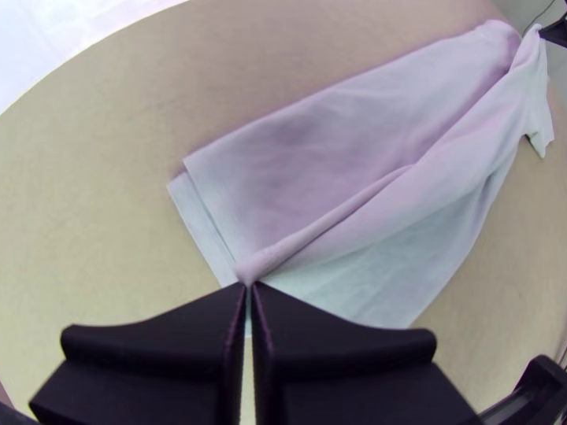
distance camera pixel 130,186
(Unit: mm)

186 millimeters

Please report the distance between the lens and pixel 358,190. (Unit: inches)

8.2 inches

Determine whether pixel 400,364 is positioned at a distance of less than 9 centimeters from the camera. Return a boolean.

True

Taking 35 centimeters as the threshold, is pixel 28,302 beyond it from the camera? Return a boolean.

False

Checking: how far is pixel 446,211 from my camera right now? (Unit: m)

0.216 meters

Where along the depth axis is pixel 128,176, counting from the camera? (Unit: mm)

187 millimeters

